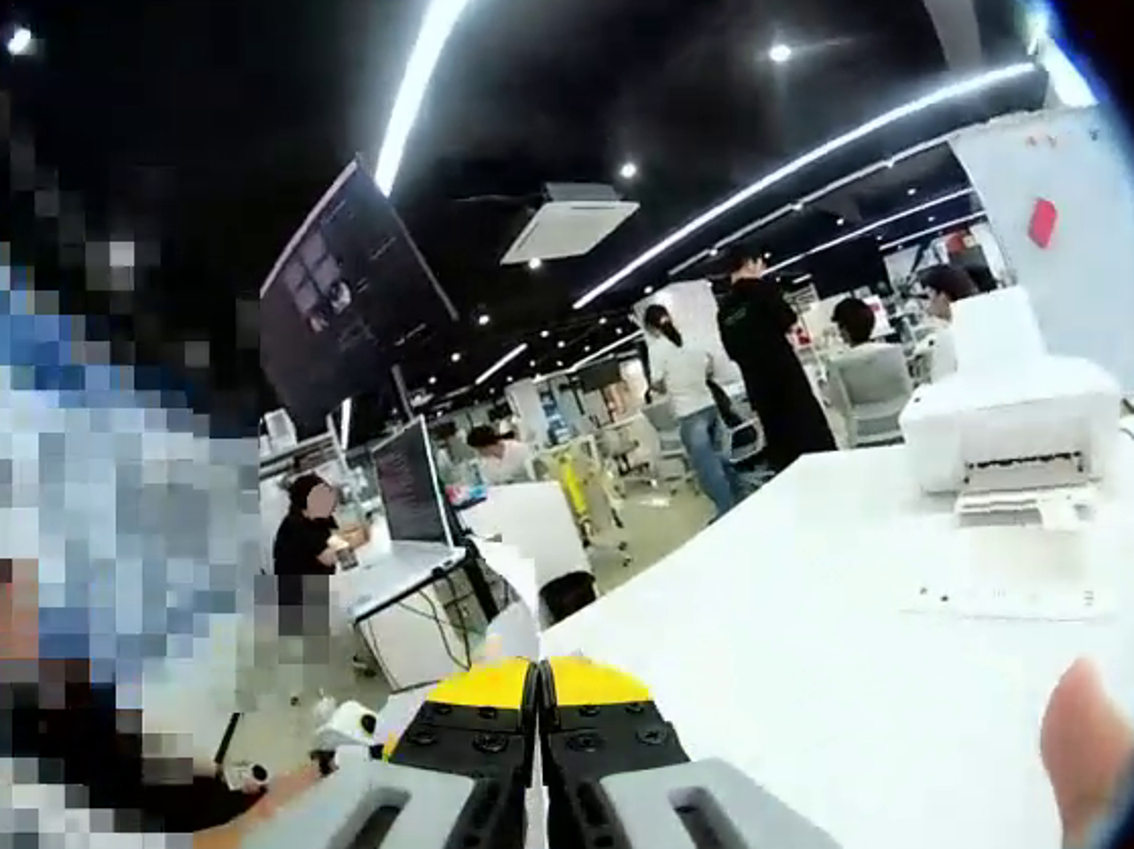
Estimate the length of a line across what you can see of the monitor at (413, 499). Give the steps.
True size ≈ 21.5 cm
Endpoints: (397, 434), (423, 540)
Apparent size = √((423 − 397)² + (540 − 434)²) = 109 px
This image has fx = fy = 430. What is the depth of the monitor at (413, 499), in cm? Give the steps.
Distance from the camera = focal length × true size / apparent size = 430 × 21.5 / 109 = 84.8 cm
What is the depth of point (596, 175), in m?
2.792
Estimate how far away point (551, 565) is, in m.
2.132
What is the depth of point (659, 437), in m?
3.707
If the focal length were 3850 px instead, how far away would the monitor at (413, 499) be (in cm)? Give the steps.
Distance from the camera = focal length × true size / apparent size = 3850 × 21.5 / 109 = 759.4 cm
